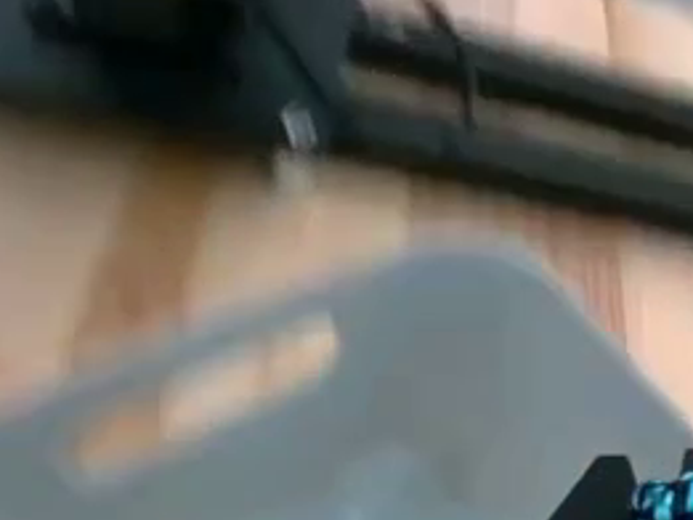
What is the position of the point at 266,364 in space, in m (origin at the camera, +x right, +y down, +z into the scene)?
(-0.021, 0.030, 0.257)

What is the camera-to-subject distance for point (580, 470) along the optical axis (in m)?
0.202

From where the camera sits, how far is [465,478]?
0.226 m

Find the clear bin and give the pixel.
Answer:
(197, 489)

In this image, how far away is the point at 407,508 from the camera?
0.737 ft

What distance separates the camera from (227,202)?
0.297m

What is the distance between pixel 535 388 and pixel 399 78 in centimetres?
17.3

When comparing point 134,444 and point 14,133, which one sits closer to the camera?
point 134,444

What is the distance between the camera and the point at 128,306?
264mm

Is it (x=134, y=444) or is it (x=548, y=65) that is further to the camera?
(x=548, y=65)

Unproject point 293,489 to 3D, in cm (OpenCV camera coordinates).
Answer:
(-1.3, 5.8, 22.2)

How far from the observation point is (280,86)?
29.9 centimetres

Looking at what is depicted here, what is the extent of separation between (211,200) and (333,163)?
1.82 inches

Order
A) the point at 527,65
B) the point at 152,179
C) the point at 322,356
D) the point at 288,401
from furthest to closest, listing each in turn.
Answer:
1. the point at 527,65
2. the point at 152,179
3. the point at 322,356
4. the point at 288,401

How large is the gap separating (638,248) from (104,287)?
18.3 centimetres

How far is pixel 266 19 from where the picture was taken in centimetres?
31.1

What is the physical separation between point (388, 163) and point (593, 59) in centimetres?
13.5

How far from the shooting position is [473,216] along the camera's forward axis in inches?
12.30
